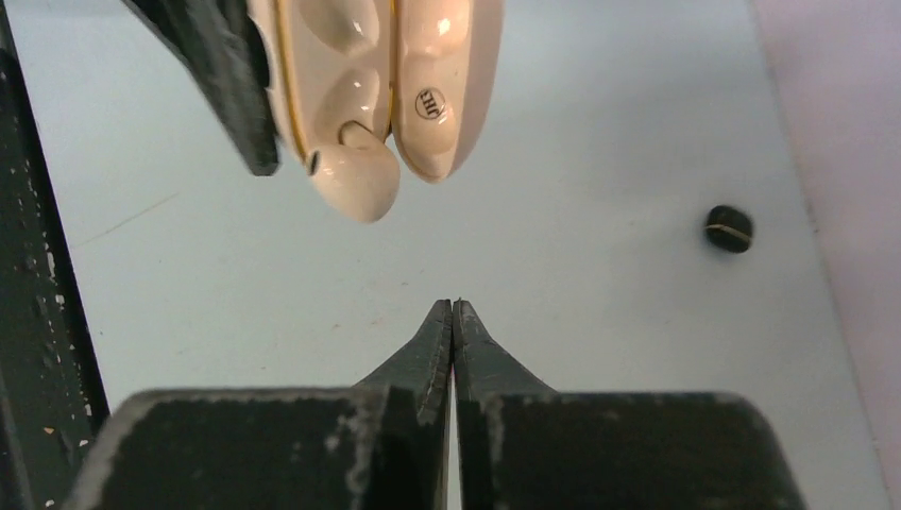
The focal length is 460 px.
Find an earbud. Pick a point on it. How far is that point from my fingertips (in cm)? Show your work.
Where the fingertips would meet: pixel (452, 309), depth ~ 14.9 cm
Earbud: pixel (352, 165), depth ~ 8.4 cm
Ahead = object depth - fingertip depth = 8.4 - 14.9 = -6.5 cm
Right of the fingertips ~ -1.8 cm
Down from the fingertips ~ -3.4 cm
Straight-line distance = sqrt(ahead**2 + right**2 + down**2) = sqrt((-6.5)**2 + (-1.8)**2 + (-3.4)**2) = 7.6 cm
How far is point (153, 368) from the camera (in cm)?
31.7
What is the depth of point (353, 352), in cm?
35.9
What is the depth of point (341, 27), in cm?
8.3
